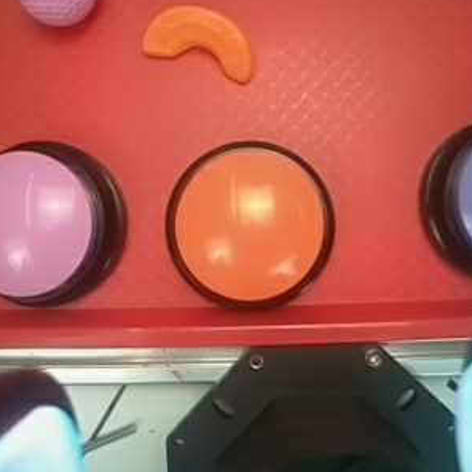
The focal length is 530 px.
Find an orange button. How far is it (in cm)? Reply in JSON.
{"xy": [252, 222], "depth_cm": 24.5}
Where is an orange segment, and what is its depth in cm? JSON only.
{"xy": [201, 39], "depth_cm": 27.2}
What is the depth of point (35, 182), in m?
0.25
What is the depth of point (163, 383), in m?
0.28
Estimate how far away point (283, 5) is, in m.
0.28
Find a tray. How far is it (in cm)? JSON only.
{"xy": [271, 322], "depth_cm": 26.9}
